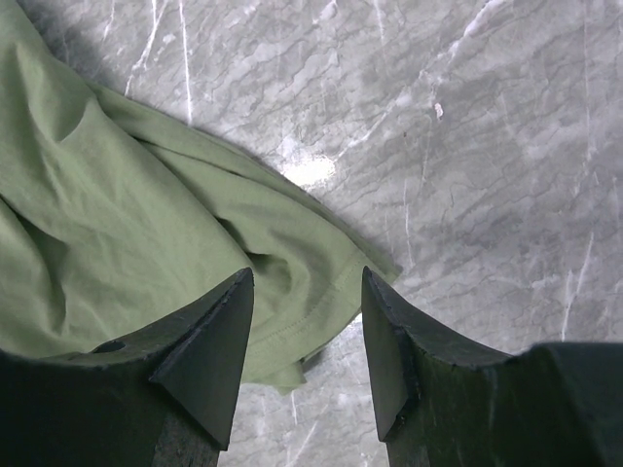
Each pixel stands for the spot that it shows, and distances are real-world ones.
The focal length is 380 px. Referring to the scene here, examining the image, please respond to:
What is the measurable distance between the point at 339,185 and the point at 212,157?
0.255 ft

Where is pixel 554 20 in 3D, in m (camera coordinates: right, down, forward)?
(0.114, -0.102, 0.184)

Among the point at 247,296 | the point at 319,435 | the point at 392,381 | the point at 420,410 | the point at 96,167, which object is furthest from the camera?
the point at 319,435

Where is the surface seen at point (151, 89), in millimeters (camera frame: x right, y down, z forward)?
(-112, -95, 252)

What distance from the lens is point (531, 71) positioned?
0.621 ft

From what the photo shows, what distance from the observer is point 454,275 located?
0.214m

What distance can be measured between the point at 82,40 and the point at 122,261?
0.157 metres

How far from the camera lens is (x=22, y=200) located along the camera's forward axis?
0.266m

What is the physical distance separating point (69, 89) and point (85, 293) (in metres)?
0.151

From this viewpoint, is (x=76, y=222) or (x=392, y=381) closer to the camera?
(x=392, y=381)

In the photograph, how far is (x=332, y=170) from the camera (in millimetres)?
225

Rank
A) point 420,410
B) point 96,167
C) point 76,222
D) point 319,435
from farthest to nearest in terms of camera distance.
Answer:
point 76,222
point 319,435
point 96,167
point 420,410

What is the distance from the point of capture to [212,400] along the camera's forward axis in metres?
0.095

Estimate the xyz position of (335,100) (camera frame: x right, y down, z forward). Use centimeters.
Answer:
(0.9, -7.5, 21.9)

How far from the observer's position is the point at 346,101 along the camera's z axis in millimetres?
217

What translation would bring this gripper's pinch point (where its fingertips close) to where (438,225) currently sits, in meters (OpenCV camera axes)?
(0.071, -0.022, 0.063)

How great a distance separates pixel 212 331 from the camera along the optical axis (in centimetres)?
9.5

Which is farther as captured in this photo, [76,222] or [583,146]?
[76,222]

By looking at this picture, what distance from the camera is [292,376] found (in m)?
0.229

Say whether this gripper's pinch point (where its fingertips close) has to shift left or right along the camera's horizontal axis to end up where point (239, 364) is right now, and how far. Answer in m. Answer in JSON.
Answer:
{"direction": "left", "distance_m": 0.021}

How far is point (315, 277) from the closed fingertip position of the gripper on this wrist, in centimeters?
6.4

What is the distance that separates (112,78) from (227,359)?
238mm

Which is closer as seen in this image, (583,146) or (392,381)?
(392,381)

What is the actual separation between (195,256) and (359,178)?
109 mm

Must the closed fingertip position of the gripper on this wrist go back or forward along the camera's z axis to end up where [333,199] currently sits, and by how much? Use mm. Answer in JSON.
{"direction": "forward", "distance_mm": 78}

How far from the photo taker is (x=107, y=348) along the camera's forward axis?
7.5 cm
